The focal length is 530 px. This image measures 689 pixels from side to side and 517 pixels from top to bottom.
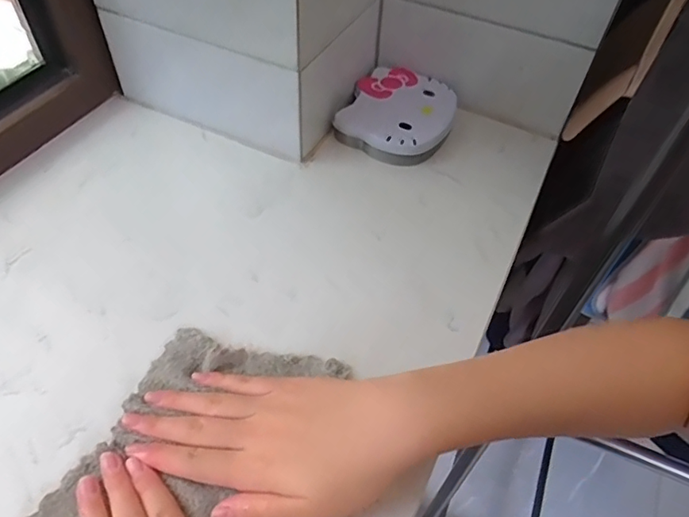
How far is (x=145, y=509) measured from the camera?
0.926ft

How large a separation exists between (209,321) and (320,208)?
0.138 m

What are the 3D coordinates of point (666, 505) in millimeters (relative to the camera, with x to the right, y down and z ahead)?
(524, 403, 856)

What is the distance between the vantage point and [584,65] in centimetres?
45.9

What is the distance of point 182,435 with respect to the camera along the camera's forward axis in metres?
0.307

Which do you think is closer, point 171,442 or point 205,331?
point 171,442

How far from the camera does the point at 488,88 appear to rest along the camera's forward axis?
521 millimetres

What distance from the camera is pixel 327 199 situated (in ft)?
1.495

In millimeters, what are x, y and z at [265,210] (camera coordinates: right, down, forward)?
(-67, -40, 443)

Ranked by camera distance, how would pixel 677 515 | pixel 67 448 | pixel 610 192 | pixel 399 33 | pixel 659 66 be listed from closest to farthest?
pixel 67 448 → pixel 659 66 → pixel 610 192 → pixel 399 33 → pixel 677 515

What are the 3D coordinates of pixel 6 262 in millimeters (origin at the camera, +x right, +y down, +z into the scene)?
(-253, 3, 394)

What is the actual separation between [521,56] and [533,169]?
104mm

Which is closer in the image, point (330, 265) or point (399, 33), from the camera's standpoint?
point (330, 265)

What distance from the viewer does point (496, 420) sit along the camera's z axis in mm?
292

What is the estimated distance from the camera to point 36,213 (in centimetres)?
42.2

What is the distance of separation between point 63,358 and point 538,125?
1.521 feet

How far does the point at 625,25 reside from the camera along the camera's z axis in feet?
2.199

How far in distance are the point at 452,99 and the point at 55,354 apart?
0.413 meters

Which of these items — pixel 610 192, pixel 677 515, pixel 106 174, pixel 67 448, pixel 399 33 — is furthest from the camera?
pixel 677 515

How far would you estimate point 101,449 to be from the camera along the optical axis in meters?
0.307

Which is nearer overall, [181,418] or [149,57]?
[181,418]

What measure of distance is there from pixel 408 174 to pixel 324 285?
14.4 cm

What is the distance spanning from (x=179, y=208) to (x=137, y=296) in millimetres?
92
